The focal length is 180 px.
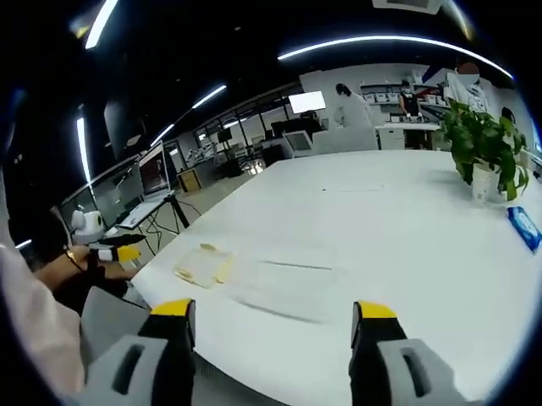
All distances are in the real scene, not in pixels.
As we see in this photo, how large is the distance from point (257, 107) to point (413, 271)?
5.630 m

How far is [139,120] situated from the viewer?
10.396 feet

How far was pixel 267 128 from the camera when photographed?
4952 mm

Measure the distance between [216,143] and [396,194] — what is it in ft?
17.119

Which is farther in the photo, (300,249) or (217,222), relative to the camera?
(217,222)

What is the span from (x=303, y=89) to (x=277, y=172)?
4782mm

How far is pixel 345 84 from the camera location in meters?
3.518

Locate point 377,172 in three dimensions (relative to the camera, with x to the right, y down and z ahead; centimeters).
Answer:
(42.9, -17.9, 62.1)

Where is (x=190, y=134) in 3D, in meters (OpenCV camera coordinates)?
(-2.605, -2.635, 4.857)

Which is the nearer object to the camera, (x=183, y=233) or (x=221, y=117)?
(x=183, y=233)

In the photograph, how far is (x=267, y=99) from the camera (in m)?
4.565

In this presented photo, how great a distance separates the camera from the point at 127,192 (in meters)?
4.104

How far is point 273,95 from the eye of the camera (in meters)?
4.489

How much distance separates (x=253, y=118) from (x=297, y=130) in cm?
331.3

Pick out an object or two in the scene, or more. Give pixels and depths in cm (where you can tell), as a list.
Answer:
- container (203, 265): 42.6 cm
- potted plant (482, 152)

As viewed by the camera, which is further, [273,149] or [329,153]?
[273,149]

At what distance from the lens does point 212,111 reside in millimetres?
4632

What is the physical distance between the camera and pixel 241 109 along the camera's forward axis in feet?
15.420
